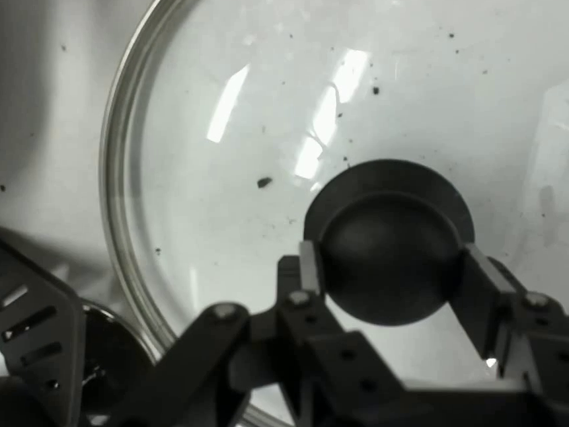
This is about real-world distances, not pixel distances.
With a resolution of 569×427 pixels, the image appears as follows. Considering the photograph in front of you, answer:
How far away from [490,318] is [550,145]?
96 mm

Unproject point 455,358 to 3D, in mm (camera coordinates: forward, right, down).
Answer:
(236, 84, 71)

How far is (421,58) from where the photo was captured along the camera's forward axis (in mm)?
192

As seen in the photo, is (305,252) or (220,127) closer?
(305,252)

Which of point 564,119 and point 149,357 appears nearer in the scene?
point 564,119

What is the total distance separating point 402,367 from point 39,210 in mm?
204

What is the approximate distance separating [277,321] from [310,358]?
25 mm

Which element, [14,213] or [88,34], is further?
[14,213]

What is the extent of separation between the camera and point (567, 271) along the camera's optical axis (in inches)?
8.26

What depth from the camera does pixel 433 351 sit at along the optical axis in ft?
0.78

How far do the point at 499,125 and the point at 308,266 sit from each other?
0.347 ft

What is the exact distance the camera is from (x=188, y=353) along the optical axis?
10.4 centimetres

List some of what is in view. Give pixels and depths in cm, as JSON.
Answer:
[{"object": "knob", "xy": [390, 257], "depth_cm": 16.0}]

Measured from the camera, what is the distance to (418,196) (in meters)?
0.17

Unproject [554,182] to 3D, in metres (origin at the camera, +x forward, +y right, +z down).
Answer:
(0.198, 0.112, -0.013)

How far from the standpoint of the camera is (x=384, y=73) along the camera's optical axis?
0.20m

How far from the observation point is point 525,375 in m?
0.10

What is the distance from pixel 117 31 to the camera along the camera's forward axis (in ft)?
0.71
